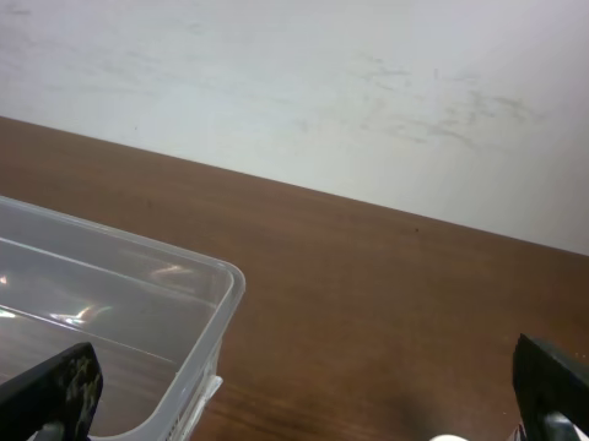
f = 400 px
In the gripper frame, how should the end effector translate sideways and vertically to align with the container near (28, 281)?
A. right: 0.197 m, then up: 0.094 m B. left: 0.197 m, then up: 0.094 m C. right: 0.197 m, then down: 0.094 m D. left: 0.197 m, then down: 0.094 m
D
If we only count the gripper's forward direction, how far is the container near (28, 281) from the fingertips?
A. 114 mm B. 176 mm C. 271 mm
B
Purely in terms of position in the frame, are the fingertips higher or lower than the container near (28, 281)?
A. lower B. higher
A
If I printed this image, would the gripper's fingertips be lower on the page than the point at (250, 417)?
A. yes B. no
B
